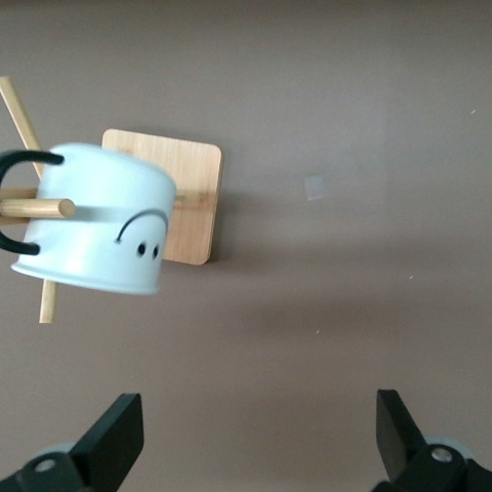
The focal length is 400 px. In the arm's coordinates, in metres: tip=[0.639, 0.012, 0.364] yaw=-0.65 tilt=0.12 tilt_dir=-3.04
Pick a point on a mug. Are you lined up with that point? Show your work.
Mug: at (107, 248)
Spot straight below the gripper: (305, 249)
Gap right in the picture: about -0.112 m
Gap up in the picture: about 0.049 m
Picture right, in the arm's axes = (cos(yaw), sin(yaw)) = (cos(-0.65), sin(-0.65)) = (0.796, -0.605)
Picture up, in the arm's axes = (-sin(yaw), cos(yaw)) = (0.605, 0.796)
Move = gap right * picture right + gap up * picture up = -0.112 * (0.796, -0.605) + 0.049 * (0.605, 0.796) = (-0.060, 0.107) m
Goal = tip + move = (0.639, 0.012) + (-0.060, 0.107) = (0.579, 0.119) m
Length of the move = sqrt((-0.060)^2 + 0.107^2) = 0.123 m
Lined up (within 0.02 m)? 0.123 >= 0.02, so no
